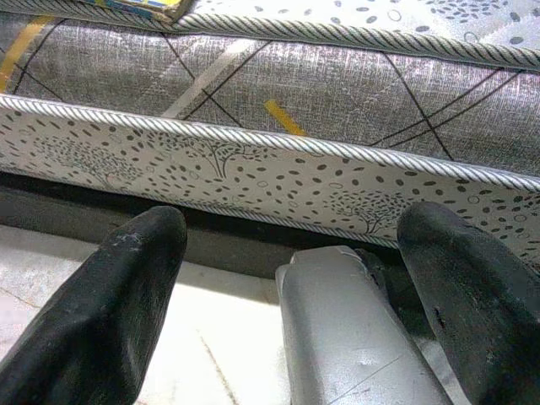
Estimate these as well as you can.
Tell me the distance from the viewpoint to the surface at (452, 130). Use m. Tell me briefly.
Measured from the camera, the surface at (452, 130) is 0.205 m away.
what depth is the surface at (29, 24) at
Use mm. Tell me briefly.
The camera sees the surface at (29, 24) at a depth of 255 mm.
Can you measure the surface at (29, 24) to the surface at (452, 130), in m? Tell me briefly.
The straight-line distance between the surface at (29, 24) and the surface at (452, 130) is 0.309 m.
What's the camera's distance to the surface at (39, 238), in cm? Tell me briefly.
The depth of the surface at (39, 238) is 59.5 cm.
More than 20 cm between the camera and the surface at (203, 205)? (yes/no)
yes
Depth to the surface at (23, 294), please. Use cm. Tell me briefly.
The estimated depth of the surface at (23, 294) from the camera is 55.9 cm.
